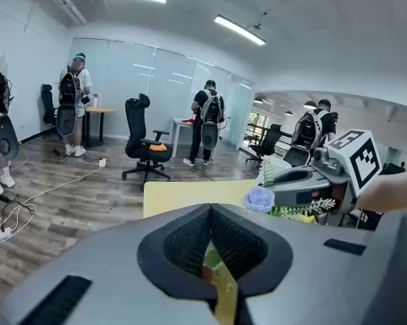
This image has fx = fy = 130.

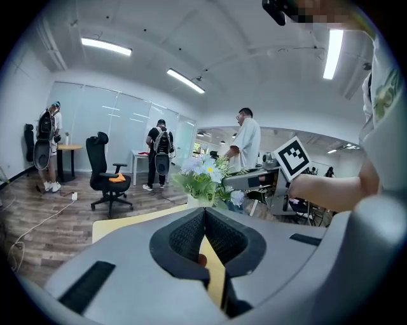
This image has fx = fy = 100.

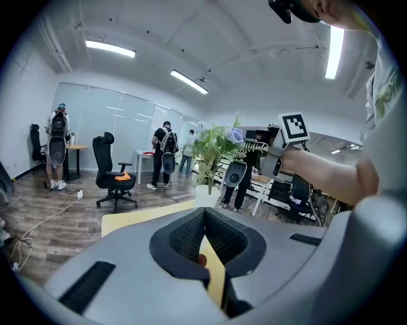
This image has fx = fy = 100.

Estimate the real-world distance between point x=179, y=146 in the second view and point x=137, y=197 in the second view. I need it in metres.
Approximately 2.91 metres.
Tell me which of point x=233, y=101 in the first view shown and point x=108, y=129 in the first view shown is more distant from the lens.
Point x=233, y=101 in the first view shown.
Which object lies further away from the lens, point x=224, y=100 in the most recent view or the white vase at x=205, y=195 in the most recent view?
Point x=224, y=100 in the most recent view.
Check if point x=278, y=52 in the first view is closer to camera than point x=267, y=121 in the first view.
Yes.
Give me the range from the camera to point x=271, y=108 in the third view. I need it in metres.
Approximately 2.59 metres.
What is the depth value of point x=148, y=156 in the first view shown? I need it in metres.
Approximately 1.51 metres.
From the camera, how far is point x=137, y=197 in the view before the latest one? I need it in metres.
Approximately 1.67 metres.
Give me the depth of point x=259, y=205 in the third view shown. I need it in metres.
Approximately 2.32 metres.
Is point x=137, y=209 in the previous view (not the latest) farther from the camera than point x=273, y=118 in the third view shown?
No.
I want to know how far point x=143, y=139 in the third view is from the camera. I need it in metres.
Approximately 3.01 metres.
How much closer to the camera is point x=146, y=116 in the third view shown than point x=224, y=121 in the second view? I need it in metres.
0.90 metres.
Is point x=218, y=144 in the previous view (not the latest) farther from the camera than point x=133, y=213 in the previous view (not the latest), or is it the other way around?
Point x=218, y=144 in the previous view (not the latest).
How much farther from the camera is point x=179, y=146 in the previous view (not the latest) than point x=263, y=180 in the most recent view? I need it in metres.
2.35 metres.
